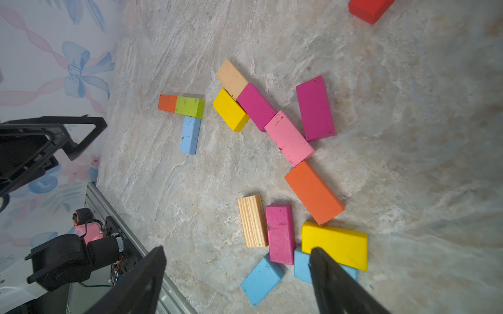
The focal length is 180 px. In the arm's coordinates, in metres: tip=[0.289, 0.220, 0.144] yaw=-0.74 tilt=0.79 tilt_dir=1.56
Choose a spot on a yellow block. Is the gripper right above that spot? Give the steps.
Yellow block: at (344, 244)
Where the gripper would land: (305, 213)
Gap right in the image ~ 0.041 m
Gap up in the image ~ -0.021 m
Image right, in the arm's axes = (cos(yaw), sin(yaw)) = (cos(-0.74), sin(-0.74)) = (0.738, -0.674)
Image up, in the arm's axes = (-sin(yaw), cos(yaw)) = (0.674, 0.738)
Move = gap right * image right + gap up * image up = 0.041 * (0.738, -0.674) + (-0.021) * (0.674, 0.738) = (0.016, -0.043) m
Target = tip + move = (0.289, 0.220) + (0.016, -0.043) = (0.305, 0.177) m
Distance to move = sqrt(0.016**2 + (-0.043)**2) = 0.046 m
Lined up (within 0.02 m)? 0.046 >= 0.02, so no
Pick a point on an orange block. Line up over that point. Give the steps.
Orange block: at (320, 201)
Where the gripper would land: (305, 213)
Gap right in the image ~ 0.020 m
Gap up in the image ~ 0.017 m
Image right, in the arm's axes = (cos(yaw), sin(yaw)) = (cos(-0.74), sin(-0.74)) = (0.738, -0.674)
Image up, in the arm's axes = (-sin(yaw), cos(yaw)) = (0.674, 0.738)
Move = gap right * image right + gap up * image up = 0.020 * (0.738, -0.674) + 0.017 * (0.674, 0.738) = (0.026, -0.001) m
Target = tip + move = (0.289, 0.220) + (0.026, -0.001) = (0.315, 0.219) m
Distance to move = sqrt(0.026**2 + (-0.001)**2) = 0.026 m
Lined up already (within 0.02 m)? 0.026 >= 0.02, so no
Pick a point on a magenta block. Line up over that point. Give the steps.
Magenta block: at (278, 213)
Where the gripper would land: (305, 213)
Gap right in the image ~ -0.027 m
Gap up in the image ~ 0.000 m
Image right, in the arm's axes = (cos(yaw), sin(yaw)) = (cos(-0.74), sin(-0.74)) = (0.738, -0.674)
Image up, in the arm's axes = (-sin(yaw), cos(yaw)) = (0.674, 0.738)
Move = gap right * image right + gap up * image up = -0.027 * (0.738, -0.674) + 0.000 * (0.674, 0.738) = (-0.020, 0.018) m
Target = tip + move = (0.289, 0.220) + (-0.020, 0.018) = (0.269, 0.238) m
Distance to move = sqrt((-0.020)**2 + 0.018**2) = 0.027 m
Lined up already (within 0.02 m)? 0.027 >= 0.02, so no
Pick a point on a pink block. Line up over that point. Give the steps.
Pink block: at (311, 90)
Where the gripper would land: (305, 213)
Gap right in the image ~ 0.016 m
Gap up in the image ~ 0.128 m
Image right, in the arm's axes = (cos(yaw), sin(yaw)) = (cos(-0.74), sin(-0.74)) = (0.738, -0.674)
Image up, in the arm's axes = (-sin(yaw), cos(yaw)) = (0.674, 0.738)
Move = gap right * image right + gap up * image up = 0.016 * (0.738, -0.674) + 0.128 * (0.674, 0.738) = (0.098, 0.084) m
Target = tip + move = (0.289, 0.220) + (0.098, 0.084) = (0.387, 0.304) m
Distance to move = sqrt(0.098**2 + 0.084**2) = 0.129 m
Lined up already (within 0.02 m)? 0.129 >= 0.02, so no
